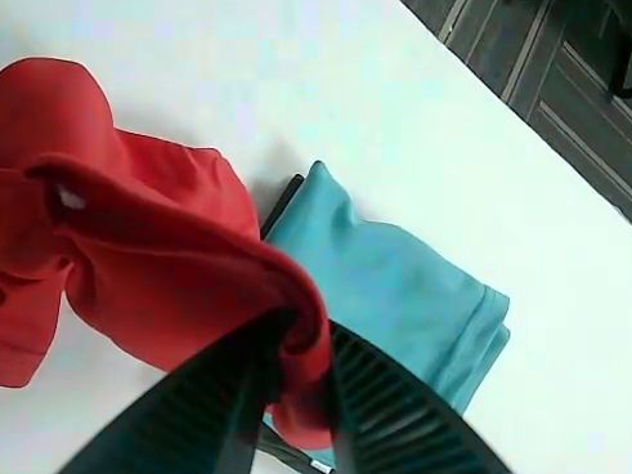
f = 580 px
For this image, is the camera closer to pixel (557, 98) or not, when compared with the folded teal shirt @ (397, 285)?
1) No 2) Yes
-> 1
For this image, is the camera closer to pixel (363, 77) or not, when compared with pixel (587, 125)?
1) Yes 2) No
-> 1
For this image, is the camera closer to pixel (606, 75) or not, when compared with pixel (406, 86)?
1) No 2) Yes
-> 1
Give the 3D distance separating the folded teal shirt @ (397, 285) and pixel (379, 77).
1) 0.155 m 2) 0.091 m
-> 1
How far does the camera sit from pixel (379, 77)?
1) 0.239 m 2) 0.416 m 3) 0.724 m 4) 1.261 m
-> 2
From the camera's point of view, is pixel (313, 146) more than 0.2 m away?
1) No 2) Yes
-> 2
